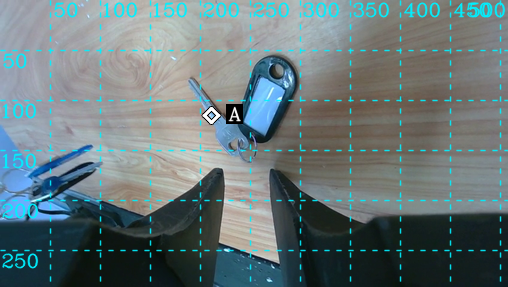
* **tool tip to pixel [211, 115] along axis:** 28 mm.
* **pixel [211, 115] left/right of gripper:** Left.
